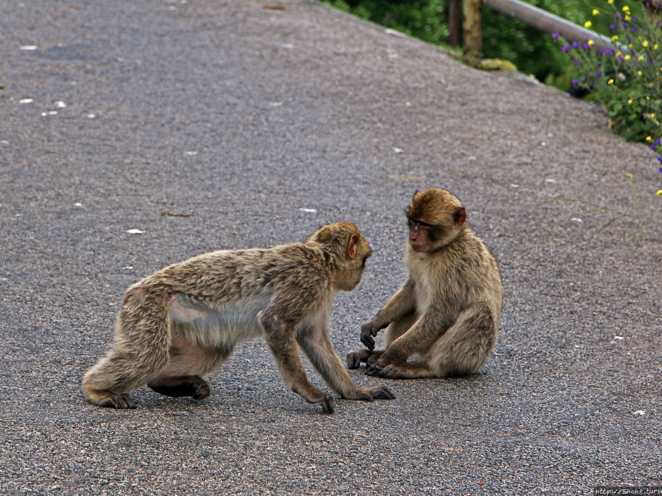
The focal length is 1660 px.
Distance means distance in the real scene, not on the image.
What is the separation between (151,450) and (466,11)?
48.7 feet

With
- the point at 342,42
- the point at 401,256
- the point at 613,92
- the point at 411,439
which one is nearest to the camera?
the point at 411,439

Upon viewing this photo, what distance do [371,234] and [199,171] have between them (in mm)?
2241

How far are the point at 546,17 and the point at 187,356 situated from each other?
12701 mm

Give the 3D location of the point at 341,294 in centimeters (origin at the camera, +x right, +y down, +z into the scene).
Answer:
(7, 30, 1073)

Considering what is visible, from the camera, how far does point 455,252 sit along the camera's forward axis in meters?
8.83

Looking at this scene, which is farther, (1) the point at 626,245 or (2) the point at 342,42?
(2) the point at 342,42

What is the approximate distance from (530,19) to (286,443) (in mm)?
14074

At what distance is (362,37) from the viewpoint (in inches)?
848

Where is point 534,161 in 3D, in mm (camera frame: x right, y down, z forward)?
(1881, -797, 15355)

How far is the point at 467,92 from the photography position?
1861cm

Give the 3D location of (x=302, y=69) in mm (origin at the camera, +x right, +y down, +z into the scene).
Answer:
(-320, -2028, 18876)

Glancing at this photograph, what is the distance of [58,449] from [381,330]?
4.68 m

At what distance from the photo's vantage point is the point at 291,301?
24.7 feet

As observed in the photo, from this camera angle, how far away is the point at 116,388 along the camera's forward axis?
23.5ft

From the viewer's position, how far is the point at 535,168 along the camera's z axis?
15.1m

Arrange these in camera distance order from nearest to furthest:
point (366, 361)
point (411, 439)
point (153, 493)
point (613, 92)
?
point (153, 493) < point (411, 439) < point (366, 361) < point (613, 92)

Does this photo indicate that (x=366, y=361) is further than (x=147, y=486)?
Yes

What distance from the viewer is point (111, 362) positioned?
7092mm

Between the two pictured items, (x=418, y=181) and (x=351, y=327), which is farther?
(x=418, y=181)

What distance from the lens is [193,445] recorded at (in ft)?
21.6

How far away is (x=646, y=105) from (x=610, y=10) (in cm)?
1638

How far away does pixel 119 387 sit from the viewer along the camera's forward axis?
23.4ft
